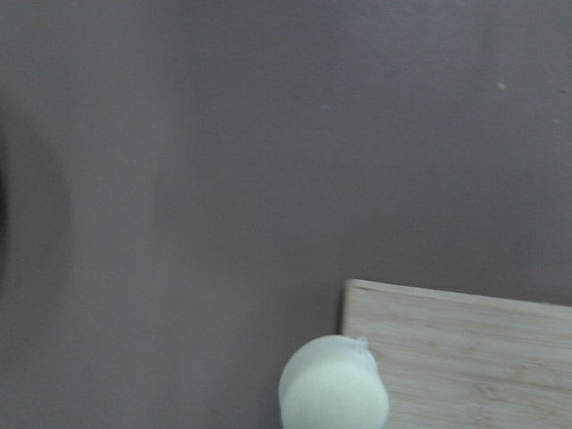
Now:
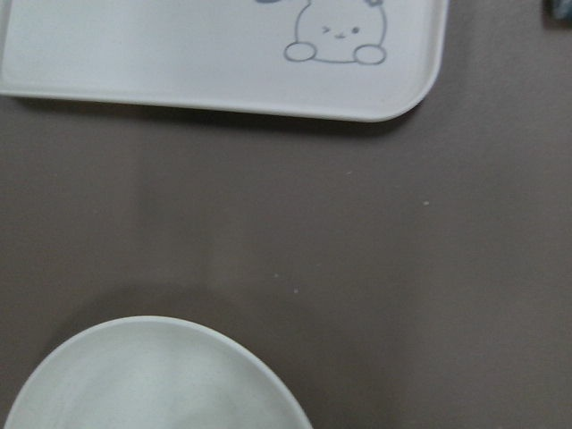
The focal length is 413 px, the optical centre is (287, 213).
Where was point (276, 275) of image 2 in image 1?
out of view
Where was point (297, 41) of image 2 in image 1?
out of view
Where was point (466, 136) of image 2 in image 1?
out of view
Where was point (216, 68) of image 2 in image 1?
out of view
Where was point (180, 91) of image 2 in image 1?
out of view
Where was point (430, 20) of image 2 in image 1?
out of view
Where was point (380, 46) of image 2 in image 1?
out of view
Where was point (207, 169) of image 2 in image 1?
out of view
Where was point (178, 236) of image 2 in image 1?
out of view
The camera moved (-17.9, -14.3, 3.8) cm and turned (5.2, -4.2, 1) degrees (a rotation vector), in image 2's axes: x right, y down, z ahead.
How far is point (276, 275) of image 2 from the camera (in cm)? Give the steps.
Same point in image 1: out of view, so can't triangulate
Depth ≈ 24.4 cm
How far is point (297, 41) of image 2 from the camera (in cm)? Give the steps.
Same point in image 1: out of view, so can't triangulate
Depth ≈ 24.9 cm
